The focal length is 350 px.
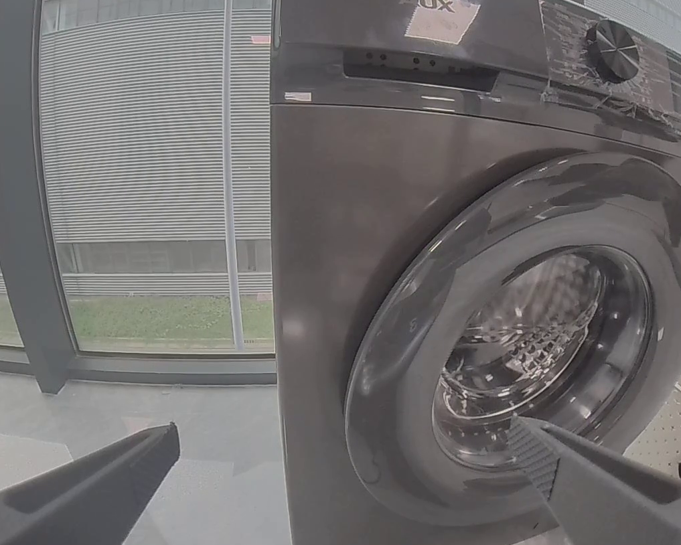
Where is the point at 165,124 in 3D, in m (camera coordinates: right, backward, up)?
(-0.450, -0.785, 0.377)

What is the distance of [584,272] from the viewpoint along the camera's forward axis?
13.98 inches

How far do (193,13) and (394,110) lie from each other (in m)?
0.81

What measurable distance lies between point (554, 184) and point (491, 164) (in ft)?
0.20

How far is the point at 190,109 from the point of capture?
30.80 inches

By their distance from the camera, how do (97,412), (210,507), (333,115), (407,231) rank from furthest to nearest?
(97,412) > (210,507) > (407,231) > (333,115)

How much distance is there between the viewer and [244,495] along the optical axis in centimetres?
65.0

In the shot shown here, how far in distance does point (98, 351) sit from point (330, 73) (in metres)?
1.16

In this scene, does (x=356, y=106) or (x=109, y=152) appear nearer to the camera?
(x=356, y=106)

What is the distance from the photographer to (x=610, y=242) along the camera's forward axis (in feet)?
0.95

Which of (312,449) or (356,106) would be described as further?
(312,449)

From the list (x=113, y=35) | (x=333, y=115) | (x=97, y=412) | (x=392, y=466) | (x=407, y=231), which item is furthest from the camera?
(x=97, y=412)

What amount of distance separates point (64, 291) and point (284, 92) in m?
1.06

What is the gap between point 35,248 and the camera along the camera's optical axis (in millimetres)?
768

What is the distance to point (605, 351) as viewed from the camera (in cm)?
39.8

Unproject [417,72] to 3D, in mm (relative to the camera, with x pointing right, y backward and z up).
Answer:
(56, -223, 143)

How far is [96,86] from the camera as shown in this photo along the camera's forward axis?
71.7 centimetres

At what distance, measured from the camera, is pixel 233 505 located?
622 mm

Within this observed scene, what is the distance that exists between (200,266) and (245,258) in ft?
0.43

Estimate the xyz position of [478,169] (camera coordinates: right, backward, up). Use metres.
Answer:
(0.109, -0.257, 0.080)

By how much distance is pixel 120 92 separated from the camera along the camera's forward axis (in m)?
0.74

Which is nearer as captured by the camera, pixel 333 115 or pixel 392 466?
pixel 333 115

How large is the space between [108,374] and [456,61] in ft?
3.82
